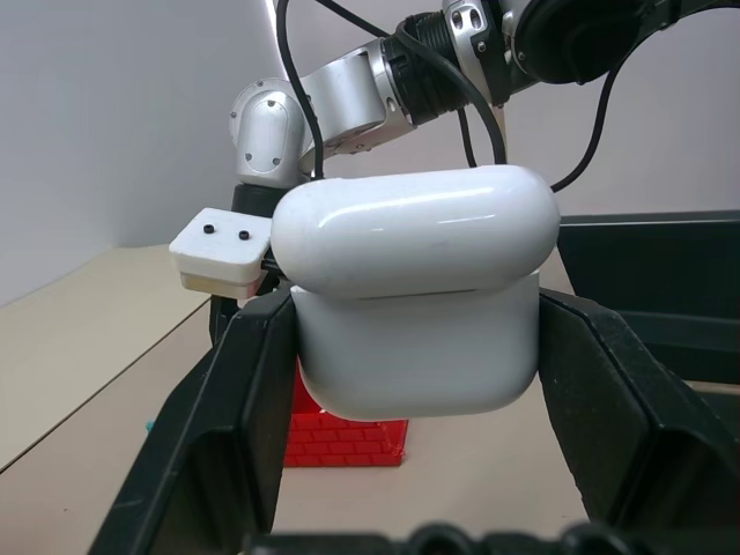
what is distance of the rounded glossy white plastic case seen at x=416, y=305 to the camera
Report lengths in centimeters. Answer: ~8.8 cm.
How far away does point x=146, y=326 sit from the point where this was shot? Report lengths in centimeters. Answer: ~49.1 cm.
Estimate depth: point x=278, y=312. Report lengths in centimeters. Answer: ~8.5 cm.
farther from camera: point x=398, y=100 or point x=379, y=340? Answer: Point x=398, y=100.
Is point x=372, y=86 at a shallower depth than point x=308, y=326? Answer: No.
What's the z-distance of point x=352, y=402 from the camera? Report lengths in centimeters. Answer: ~9.3 cm.
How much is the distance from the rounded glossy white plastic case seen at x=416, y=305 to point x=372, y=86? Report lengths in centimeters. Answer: ~22.5 cm.
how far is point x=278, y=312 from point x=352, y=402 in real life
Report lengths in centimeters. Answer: ~2.5 cm.
